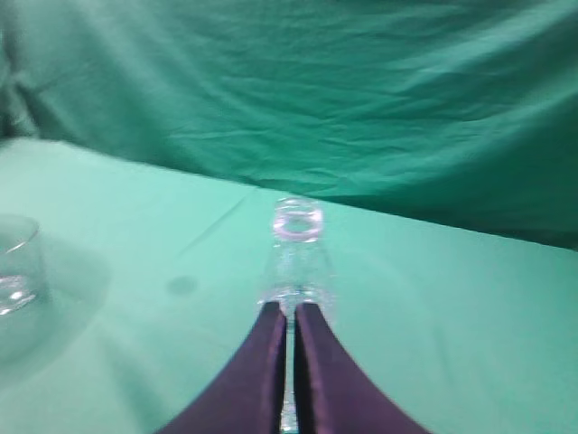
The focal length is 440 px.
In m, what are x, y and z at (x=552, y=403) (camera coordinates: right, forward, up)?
(0.214, 0.365, -0.166)

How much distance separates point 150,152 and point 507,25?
24.20 inches

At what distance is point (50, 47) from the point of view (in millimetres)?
831

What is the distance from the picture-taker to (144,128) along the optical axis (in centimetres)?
81.9

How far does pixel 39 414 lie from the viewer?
0.336 metres

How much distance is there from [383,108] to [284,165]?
19.0cm

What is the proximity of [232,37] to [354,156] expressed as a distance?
0.267 m

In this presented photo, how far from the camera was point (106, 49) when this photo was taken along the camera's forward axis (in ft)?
2.572

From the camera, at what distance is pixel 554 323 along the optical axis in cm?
45.2

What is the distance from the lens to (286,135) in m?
0.726

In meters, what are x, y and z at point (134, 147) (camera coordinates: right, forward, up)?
(-0.299, 0.847, 0.101)

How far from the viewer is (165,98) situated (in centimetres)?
77.7

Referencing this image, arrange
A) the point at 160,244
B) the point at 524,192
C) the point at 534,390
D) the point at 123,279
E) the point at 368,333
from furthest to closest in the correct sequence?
the point at 524,192, the point at 160,244, the point at 123,279, the point at 368,333, the point at 534,390

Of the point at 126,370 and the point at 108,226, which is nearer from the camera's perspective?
the point at 126,370

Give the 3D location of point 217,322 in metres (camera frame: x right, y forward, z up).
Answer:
(-0.073, 0.442, -0.120)

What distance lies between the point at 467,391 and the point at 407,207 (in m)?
0.343

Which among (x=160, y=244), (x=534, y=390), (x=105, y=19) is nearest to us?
(x=534, y=390)

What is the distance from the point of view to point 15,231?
1.906 ft

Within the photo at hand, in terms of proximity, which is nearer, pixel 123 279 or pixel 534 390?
pixel 534 390

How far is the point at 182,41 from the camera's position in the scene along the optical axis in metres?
0.730

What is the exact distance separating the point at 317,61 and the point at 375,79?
0.091m

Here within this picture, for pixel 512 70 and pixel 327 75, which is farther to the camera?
pixel 327 75

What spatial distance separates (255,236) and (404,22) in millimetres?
351
